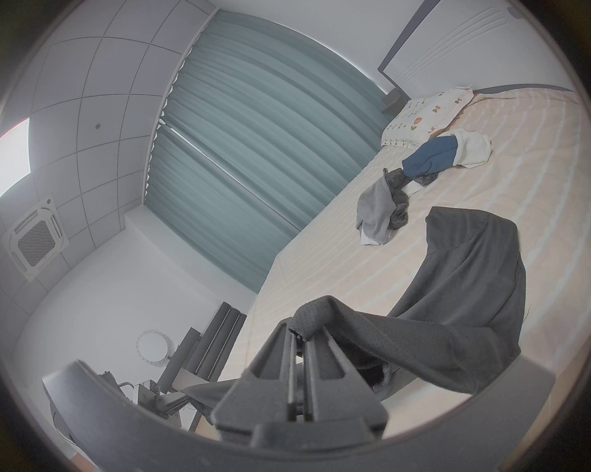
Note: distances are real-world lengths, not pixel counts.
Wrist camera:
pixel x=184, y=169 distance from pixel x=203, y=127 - 65 centimeters
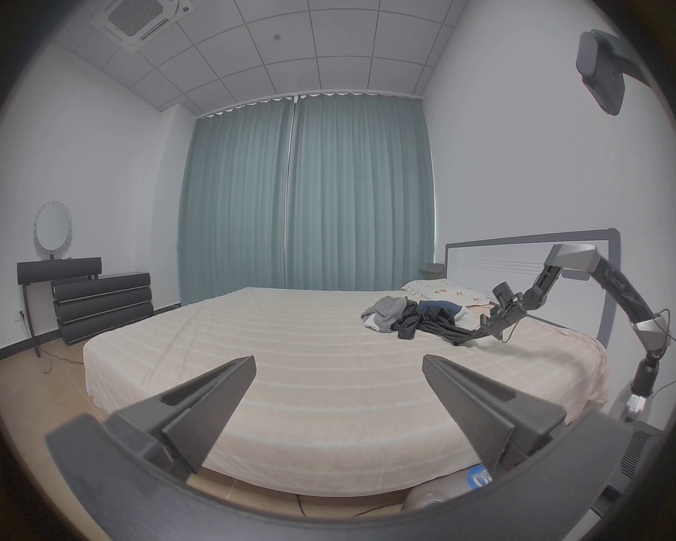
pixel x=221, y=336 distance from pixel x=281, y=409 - 45 centimeters
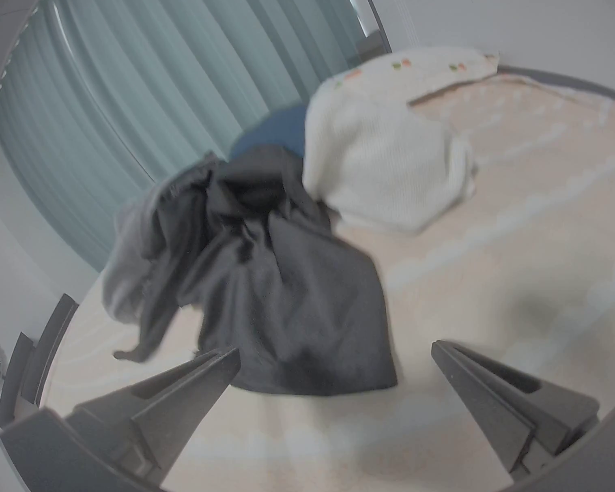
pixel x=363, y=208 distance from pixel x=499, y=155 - 15 centimeters
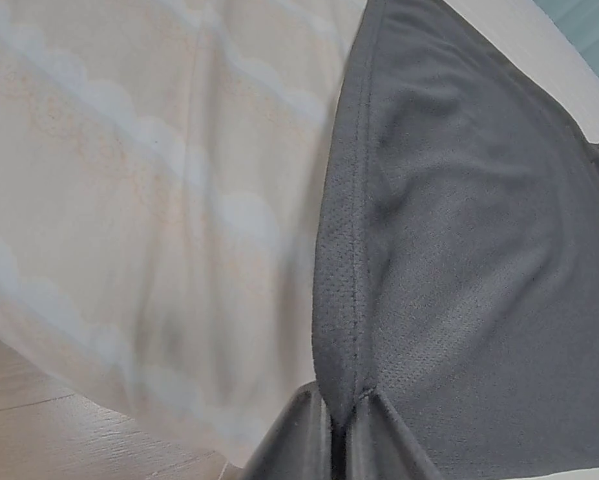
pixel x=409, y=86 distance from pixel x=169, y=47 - 15 centimeters
